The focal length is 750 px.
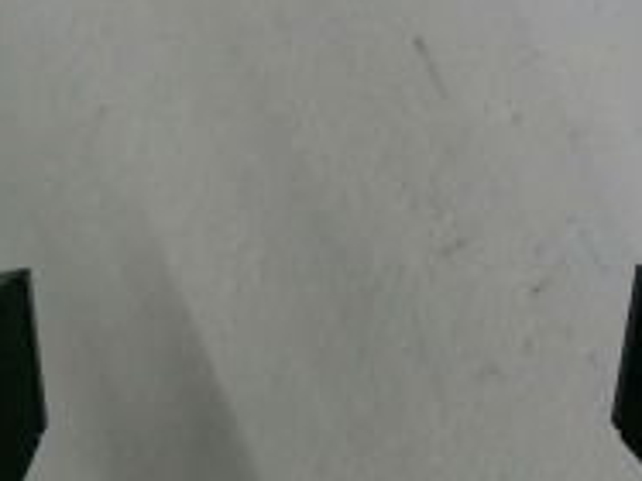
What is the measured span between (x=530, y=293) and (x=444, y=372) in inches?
1.03

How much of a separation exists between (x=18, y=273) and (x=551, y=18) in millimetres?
135

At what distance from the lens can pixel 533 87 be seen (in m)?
0.175

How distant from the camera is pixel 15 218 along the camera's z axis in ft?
0.490

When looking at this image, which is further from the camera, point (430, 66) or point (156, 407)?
point (430, 66)

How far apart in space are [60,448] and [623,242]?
0.427 ft

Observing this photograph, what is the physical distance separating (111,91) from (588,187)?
0.108 m

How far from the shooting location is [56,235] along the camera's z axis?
0.493ft

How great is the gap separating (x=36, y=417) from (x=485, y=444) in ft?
0.327

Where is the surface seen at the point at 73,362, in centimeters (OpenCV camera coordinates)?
(-5.1, 2.5, 14.8)

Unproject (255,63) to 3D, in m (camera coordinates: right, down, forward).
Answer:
(-0.015, -0.038, 0.163)

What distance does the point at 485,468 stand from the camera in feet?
0.530

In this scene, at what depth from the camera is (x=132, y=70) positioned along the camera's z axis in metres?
0.158

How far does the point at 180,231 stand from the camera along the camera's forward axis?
0.155 m

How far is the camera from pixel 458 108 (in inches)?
6.72

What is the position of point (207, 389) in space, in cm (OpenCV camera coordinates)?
(-2.4, 3.1, 15.2)

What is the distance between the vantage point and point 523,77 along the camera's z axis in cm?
17.5

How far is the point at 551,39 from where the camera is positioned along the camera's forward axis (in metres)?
0.177

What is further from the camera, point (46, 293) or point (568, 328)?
point (568, 328)

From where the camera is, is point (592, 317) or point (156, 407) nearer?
point (156, 407)

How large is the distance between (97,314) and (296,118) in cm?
6.0
